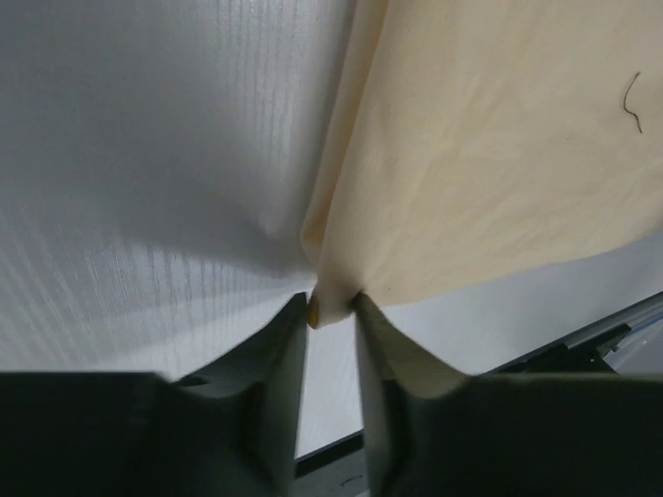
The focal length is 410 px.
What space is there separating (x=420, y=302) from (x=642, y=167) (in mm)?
146

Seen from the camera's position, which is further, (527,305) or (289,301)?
(527,305)

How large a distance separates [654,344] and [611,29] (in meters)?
0.759

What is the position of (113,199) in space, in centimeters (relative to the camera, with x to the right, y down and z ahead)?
(-5.1, -1.4, 9.9)

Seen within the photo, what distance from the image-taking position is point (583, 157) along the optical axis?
188 millimetres

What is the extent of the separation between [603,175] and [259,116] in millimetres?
192

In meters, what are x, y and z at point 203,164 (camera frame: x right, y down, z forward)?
(-0.031, -0.023, 0.102)

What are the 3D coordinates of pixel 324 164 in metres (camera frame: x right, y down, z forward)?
(0.000, -0.027, 0.119)

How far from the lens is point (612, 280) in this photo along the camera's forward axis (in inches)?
13.82

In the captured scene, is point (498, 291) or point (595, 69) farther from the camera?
point (498, 291)

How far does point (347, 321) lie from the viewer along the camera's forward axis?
0.634 feet

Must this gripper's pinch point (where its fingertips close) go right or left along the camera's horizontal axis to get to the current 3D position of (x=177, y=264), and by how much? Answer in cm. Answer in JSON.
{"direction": "left", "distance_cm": 4.2}

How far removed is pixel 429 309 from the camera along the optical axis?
216mm

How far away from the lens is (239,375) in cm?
7.6

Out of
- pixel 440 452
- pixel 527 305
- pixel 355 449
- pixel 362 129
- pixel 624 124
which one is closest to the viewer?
pixel 440 452

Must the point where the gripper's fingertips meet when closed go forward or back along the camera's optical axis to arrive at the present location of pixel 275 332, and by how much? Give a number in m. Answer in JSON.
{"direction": "back", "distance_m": 0.046}

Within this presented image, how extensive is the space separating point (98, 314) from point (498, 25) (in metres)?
0.145

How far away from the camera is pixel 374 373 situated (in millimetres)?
78

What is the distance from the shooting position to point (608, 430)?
0.097ft

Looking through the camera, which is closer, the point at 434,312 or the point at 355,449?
the point at 434,312

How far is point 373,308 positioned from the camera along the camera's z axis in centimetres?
12.5

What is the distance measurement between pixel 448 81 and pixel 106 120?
0.305 feet

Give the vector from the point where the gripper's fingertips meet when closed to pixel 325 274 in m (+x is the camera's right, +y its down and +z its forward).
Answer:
(0.002, -0.010, -0.005)

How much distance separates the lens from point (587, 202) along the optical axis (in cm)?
21.8

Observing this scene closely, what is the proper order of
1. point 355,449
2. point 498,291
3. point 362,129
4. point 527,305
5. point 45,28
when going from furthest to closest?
point 355,449 → point 527,305 → point 498,291 → point 362,129 → point 45,28

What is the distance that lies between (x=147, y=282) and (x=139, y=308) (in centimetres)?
1.1

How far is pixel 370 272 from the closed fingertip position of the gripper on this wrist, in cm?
2.5
